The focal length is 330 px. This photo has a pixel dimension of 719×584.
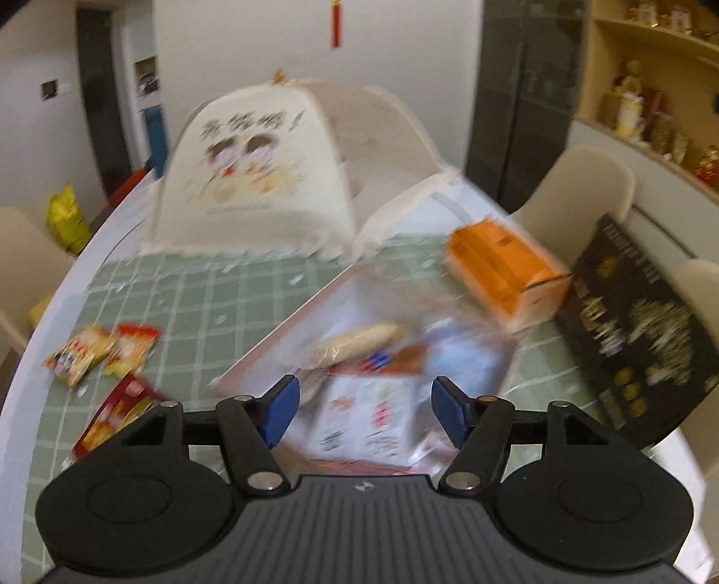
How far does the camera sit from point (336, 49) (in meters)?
1.410

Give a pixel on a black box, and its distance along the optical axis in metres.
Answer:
(637, 333), 0.249 metres

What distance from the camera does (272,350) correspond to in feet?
0.986

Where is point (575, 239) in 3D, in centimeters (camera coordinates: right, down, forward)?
(71.6, -21.9, 95.6)

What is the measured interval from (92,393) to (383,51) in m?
1.929

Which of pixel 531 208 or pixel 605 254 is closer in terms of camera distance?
pixel 605 254

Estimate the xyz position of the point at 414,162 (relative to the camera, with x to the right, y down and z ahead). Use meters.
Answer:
(0.110, -0.308, 0.682)

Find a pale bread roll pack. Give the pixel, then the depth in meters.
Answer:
(354, 343), 0.331 meters

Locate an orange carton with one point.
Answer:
(504, 265)

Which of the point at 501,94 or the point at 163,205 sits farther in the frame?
the point at 501,94

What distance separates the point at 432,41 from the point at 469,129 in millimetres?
611

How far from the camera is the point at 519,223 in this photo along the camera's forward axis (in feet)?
3.834

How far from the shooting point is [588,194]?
0.913 metres

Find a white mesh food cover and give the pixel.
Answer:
[256,171]

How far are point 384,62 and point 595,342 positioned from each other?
181.6 centimetres

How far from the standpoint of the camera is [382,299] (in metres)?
0.354

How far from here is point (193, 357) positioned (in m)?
0.343

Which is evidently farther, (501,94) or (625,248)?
(501,94)

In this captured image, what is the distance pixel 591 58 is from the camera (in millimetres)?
794

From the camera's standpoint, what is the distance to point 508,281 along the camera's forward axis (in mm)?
349

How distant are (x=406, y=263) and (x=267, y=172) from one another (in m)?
0.254
